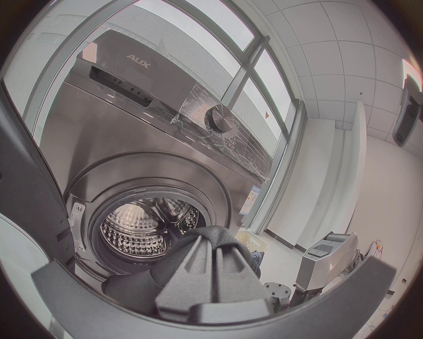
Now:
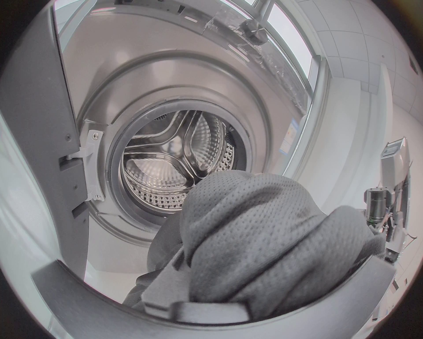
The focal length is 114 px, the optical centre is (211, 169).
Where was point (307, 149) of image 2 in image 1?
[281, 187]
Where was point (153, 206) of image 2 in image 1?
[125, 253]
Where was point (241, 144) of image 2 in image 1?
[201, 214]
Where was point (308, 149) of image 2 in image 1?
[283, 187]
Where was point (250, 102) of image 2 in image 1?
[209, 182]
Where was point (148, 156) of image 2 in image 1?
hidden
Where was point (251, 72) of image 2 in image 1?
[211, 160]
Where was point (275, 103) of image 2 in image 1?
[234, 179]
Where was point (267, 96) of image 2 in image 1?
[226, 175]
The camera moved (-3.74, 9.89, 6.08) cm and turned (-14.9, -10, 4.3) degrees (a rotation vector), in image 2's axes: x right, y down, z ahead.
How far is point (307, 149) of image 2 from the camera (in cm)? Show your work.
In image 1: (281, 187)
Lens distortion: too large to triangulate
Depth ≈ 153.9 cm
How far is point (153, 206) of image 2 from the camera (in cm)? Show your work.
In image 1: (125, 253)
Lens distortion: too large to triangulate
Depth ≈ 29.9 cm
